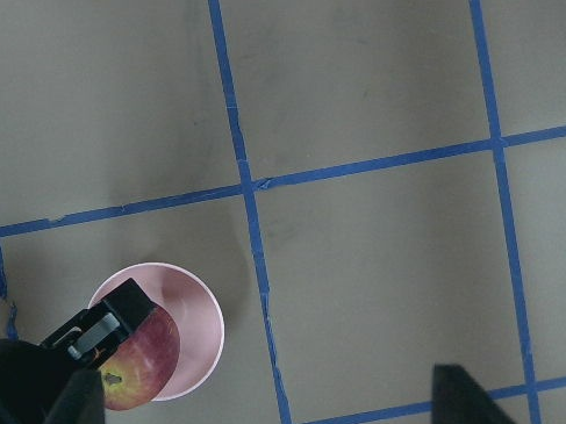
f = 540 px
1. Horizontal alignment with the apple requires moving which way, left or right? Reply in plain English.
The lateral correction needed for the apple is to the left.
2. How much farther forward along the gripper's pointing direction is the apple than the fingertips? Reply in plain English.
Counting only the direction the gripper points, the apple is ahead of the jaw tips by 23.1cm.
